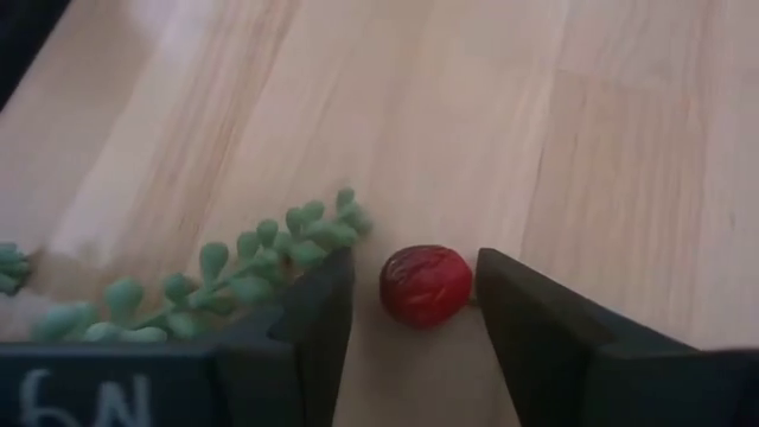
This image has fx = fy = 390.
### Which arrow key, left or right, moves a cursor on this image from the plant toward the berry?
right

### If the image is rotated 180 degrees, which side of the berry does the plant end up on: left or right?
right

